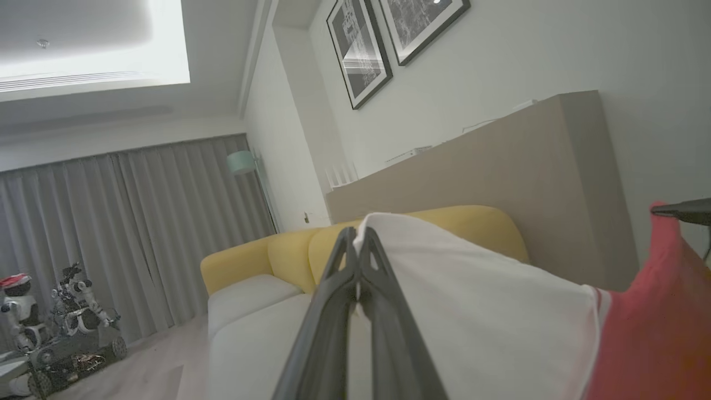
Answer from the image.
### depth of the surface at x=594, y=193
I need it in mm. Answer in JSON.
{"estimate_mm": 637}

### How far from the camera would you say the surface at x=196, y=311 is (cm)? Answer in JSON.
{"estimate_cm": 310.5}

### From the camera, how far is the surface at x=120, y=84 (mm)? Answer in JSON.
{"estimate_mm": 2338}

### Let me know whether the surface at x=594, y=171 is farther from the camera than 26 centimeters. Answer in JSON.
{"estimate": true}

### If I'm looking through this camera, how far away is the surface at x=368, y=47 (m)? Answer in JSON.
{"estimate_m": 1.456}

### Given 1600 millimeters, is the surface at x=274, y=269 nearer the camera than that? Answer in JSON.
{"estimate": false}

